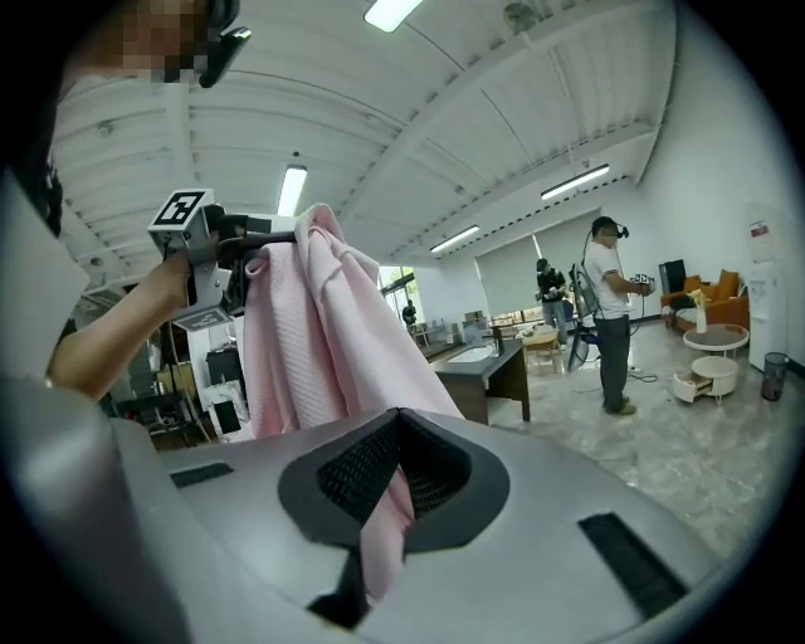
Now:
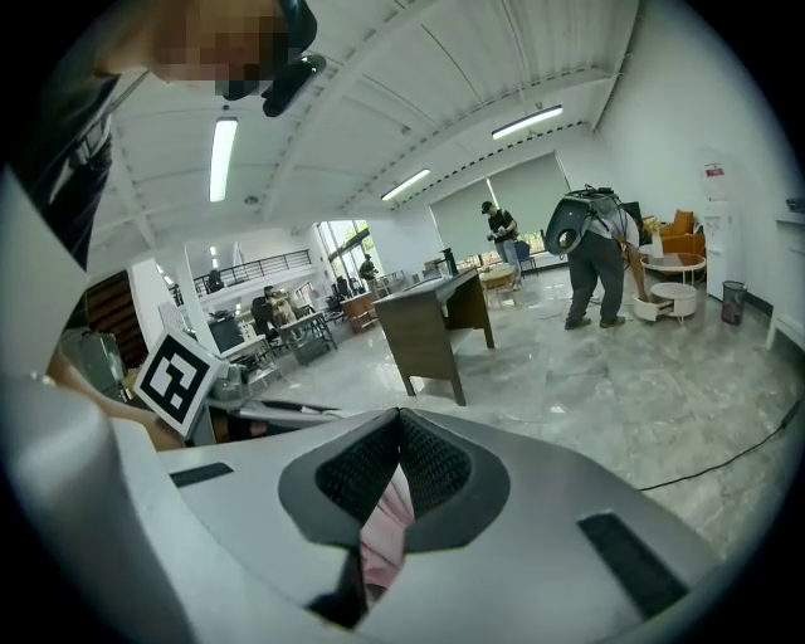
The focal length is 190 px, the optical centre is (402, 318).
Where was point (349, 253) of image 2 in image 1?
[392, 294]
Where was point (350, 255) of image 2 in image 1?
[393, 296]
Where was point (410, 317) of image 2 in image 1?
[453, 392]
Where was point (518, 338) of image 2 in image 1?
[555, 414]
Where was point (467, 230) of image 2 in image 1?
[511, 284]
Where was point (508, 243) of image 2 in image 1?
[558, 305]
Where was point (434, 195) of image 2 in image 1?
[480, 248]
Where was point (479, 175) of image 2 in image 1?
[526, 231]
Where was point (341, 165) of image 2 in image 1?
[396, 217]
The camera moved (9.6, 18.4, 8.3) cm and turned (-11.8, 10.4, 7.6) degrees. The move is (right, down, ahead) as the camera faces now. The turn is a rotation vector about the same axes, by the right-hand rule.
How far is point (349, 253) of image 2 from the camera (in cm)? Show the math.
In image 1: (392, 294)
Lens distortion: small
With the camera's turn undone = (392, 294) rotated by (11.8, -10.4, -7.6) degrees = (349, 255)
Parallax in y = 255 - 253 = 2 px, too small to triangulate
Depth by eye ~ 563.3 cm
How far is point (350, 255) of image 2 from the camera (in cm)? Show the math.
In image 1: (393, 296)
Lens distortion: small
With the camera's turn undone = (393, 296) rotated by (11.8, -10.4, -7.6) degrees = (351, 258)
Parallax in y = 258 - 255 = 3 px, too small to triangulate
Depth by eye ~ 564.5 cm
